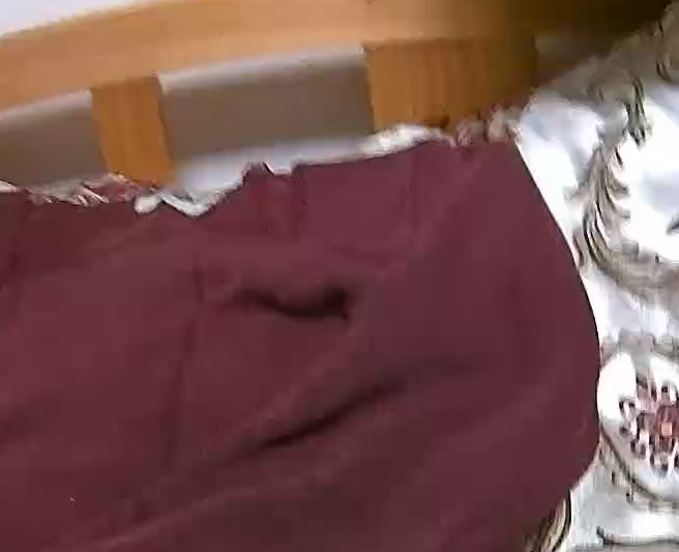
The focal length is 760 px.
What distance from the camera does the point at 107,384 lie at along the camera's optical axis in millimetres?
319

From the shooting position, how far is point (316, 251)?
13.28 inches

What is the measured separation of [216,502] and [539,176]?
241 millimetres

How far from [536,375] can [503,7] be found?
322 millimetres

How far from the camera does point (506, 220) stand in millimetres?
316

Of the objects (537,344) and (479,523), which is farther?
(537,344)

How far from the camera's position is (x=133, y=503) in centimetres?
25.9

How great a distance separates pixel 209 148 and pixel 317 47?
0.353ft

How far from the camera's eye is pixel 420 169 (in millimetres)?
427

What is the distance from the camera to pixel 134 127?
1.718 ft

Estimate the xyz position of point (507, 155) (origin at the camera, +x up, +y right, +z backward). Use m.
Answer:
(0.057, 0.078, -0.349)

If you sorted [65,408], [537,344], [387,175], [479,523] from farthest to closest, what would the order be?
[387,175] > [65,408] > [537,344] > [479,523]

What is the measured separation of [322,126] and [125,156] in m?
0.140

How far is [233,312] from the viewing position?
1.088ft

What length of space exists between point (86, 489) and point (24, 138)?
0.348 metres

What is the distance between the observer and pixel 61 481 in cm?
27.6

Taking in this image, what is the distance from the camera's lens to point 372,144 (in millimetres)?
506

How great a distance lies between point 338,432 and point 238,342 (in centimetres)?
6.9

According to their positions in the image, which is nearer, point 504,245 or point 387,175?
point 504,245

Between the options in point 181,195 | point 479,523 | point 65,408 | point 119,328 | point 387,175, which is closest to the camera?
point 479,523

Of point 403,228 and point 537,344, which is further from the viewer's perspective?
point 403,228

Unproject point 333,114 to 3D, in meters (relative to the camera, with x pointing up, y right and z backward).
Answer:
(0.115, -0.002, -0.541)

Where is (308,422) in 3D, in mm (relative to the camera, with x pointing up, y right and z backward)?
(-52, -11, -271)
